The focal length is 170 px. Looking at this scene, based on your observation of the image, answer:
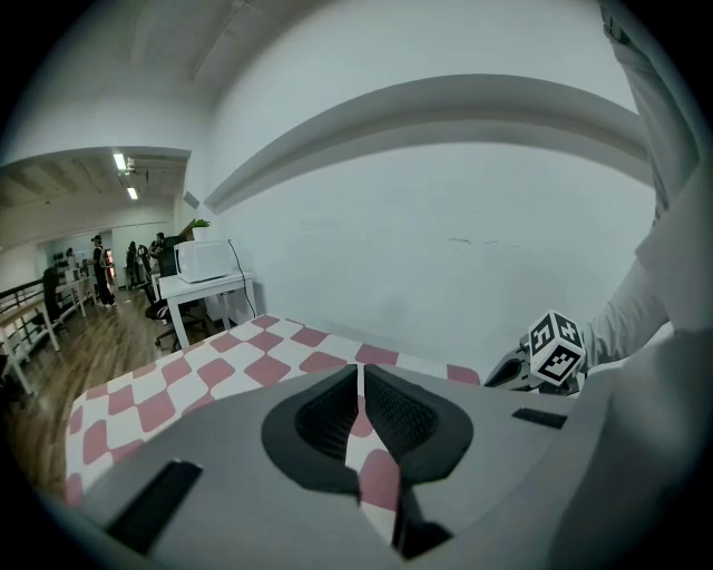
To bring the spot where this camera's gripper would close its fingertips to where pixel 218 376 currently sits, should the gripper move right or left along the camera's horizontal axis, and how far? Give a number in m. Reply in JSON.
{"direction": "left", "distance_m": 0.267}

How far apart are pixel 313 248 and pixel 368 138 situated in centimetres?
55.6

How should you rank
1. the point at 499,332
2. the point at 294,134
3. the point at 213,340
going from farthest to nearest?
the point at 294,134
the point at 499,332
the point at 213,340

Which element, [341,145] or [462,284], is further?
[341,145]

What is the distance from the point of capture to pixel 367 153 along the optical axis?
576 mm

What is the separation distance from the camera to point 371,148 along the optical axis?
1.844 ft

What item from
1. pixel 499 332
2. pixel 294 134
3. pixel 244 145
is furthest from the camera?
pixel 244 145

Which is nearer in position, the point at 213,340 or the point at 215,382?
the point at 215,382

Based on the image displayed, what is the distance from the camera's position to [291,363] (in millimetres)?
298

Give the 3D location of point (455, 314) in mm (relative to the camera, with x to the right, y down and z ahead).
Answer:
(345, 106, 541)

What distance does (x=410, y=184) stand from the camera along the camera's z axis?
0.53 meters

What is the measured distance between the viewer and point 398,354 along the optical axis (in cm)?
32.6

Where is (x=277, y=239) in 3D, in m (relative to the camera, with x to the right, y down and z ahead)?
(-0.483, -0.273, 0.949)

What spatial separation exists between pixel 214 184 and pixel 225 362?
164.5 centimetres

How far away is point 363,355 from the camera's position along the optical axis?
32.6 cm

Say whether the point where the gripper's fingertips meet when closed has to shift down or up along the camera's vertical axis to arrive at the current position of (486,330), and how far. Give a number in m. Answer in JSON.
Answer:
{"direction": "down", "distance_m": 0.105}

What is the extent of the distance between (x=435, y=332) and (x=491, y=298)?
235mm

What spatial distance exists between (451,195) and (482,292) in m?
0.34

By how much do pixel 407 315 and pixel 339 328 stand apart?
36.7 centimetres

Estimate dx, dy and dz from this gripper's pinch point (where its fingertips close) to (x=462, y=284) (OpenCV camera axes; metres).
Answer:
(0.346, -0.054, 0.401)

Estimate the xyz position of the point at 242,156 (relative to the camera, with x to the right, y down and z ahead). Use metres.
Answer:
(-0.723, -0.809, 0.779)

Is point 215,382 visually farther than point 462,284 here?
No

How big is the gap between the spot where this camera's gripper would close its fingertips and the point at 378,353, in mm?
241

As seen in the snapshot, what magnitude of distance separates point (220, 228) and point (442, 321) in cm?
212.5

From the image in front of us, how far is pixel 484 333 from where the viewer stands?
49.6 centimetres

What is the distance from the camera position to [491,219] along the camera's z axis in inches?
16.71

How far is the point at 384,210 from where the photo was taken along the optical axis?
0.60 metres
